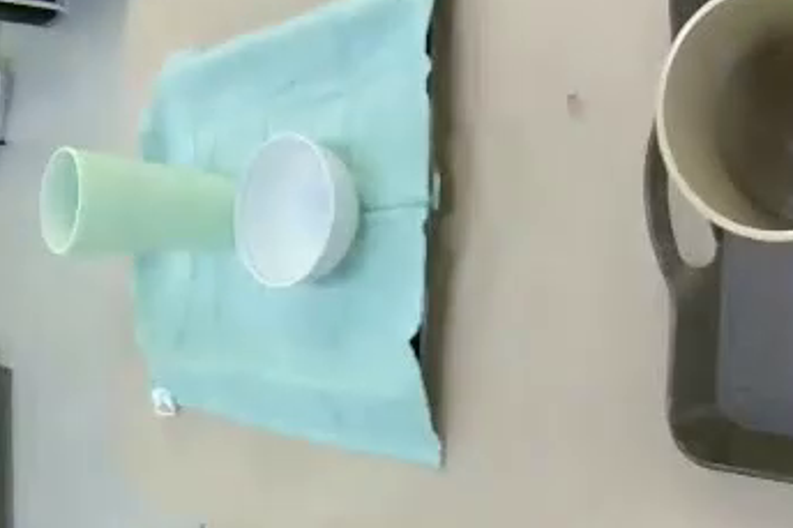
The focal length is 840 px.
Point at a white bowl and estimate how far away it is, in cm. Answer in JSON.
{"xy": [296, 215], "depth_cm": 65.0}
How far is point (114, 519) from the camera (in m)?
2.891
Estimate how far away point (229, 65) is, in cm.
72.8
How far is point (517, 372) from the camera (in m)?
0.516
